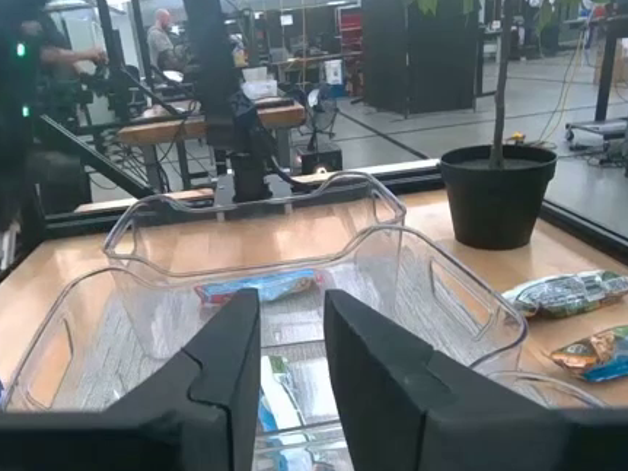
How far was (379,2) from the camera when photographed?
4806 millimetres

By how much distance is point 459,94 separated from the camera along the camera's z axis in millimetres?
5261

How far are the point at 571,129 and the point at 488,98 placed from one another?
6.112 feet

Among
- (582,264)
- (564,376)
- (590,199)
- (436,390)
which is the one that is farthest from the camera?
(590,199)

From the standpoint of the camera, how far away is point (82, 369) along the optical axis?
0.374 m

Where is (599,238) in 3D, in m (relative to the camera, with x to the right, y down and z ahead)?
(0.301, 0.003, 0.538)

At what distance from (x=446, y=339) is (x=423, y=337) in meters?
0.018

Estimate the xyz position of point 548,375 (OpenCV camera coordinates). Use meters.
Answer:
(0.163, 0.098, 0.350)

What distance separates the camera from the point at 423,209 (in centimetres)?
70.0

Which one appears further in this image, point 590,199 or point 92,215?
point 590,199

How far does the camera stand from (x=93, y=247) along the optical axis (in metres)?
0.661

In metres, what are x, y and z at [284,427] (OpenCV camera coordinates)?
(-0.020, 0.126, 0.305)

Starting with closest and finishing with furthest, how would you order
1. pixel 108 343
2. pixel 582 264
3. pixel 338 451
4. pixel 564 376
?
1. pixel 338 451
2. pixel 564 376
3. pixel 108 343
4. pixel 582 264

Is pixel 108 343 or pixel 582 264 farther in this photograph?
pixel 582 264

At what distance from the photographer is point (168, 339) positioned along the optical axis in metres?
0.413

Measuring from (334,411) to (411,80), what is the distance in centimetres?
514.6

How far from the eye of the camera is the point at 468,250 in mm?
557

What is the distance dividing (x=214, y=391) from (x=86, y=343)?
16.33 inches

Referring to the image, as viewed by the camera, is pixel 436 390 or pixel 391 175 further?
pixel 391 175

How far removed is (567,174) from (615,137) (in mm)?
617

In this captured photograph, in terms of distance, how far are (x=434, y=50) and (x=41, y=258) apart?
16.583ft

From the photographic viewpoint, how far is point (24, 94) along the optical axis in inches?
16.99

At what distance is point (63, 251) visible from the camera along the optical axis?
25.98 inches
